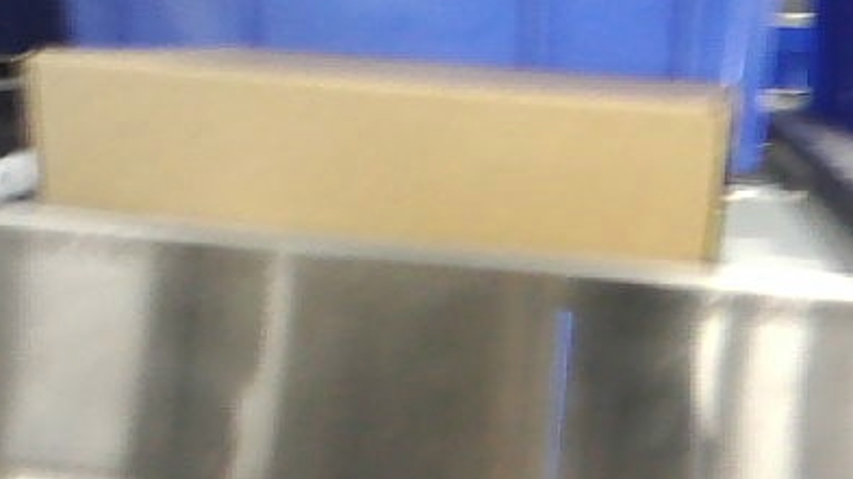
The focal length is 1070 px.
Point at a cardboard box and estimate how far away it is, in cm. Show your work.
Pixel: (383, 150)
Endpoints: (27, 126), (724, 176)
Size in the image = sqrt((724 - 27)**2 + (176 - 126)**2) = 699 px
Real size ~ 22.6 cm
Depth = focal length * real size / size in the image = 1070 * 22.6 / 699 = 34.6 cm
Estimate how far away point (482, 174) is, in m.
0.324
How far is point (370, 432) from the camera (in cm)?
26.2
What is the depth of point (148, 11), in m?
0.514
